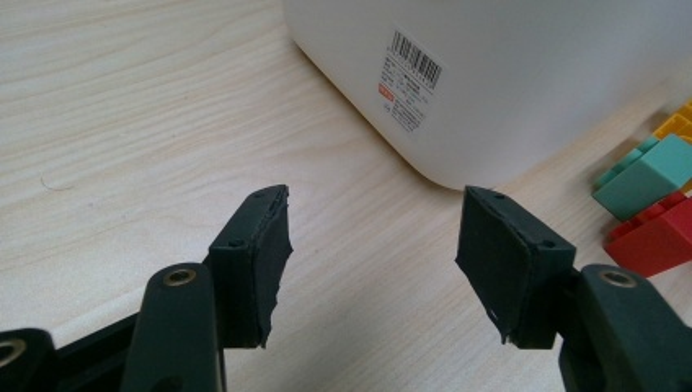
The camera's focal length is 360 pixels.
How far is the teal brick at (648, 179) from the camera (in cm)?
15.6
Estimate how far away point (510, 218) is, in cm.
8.0
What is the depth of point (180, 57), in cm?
20.3
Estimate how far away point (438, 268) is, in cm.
15.0
